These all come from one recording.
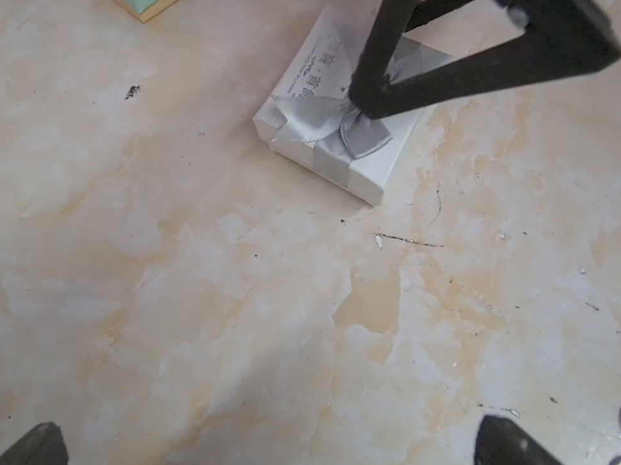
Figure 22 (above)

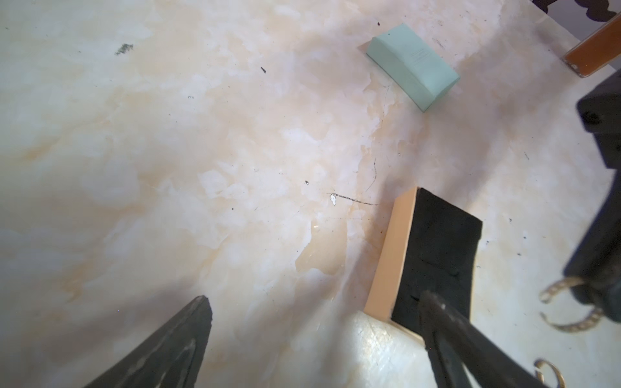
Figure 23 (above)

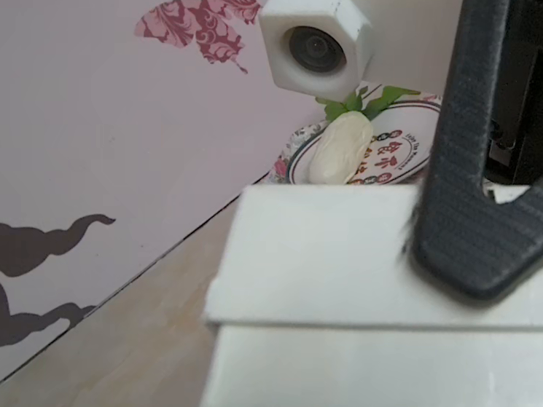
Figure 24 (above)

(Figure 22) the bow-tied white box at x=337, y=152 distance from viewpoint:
21 cm.
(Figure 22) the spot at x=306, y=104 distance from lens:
21 cm.
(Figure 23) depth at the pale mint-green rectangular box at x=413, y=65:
20 cm.
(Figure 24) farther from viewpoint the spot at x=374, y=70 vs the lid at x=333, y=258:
The spot at x=374, y=70.
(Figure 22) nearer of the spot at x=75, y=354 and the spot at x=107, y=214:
The spot at x=75, y=354.
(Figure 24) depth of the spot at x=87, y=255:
59 cm.
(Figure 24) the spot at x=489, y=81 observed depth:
8 cm.
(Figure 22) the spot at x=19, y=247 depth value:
21 cm.
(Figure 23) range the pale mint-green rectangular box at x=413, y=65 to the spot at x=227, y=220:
20 cm.
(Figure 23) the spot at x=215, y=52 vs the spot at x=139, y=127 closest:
The spot at x=139, y=127.
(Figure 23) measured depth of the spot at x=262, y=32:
20 cm.
